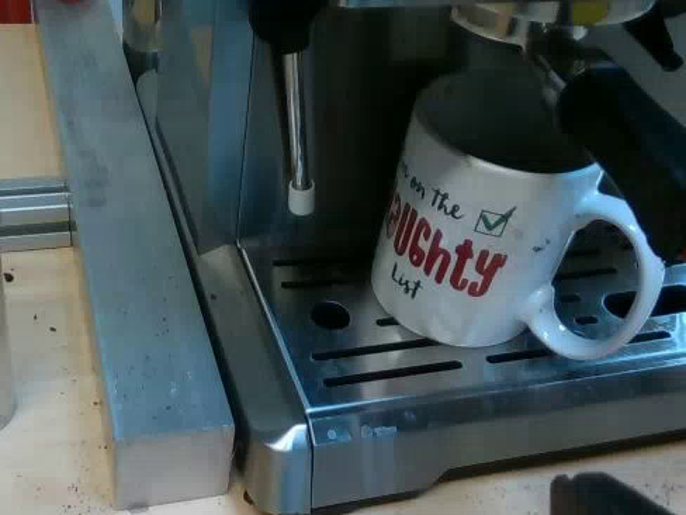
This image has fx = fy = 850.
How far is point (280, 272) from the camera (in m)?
0.414
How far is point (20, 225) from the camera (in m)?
0.485
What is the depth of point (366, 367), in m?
0.375
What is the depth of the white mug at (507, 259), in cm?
37.1
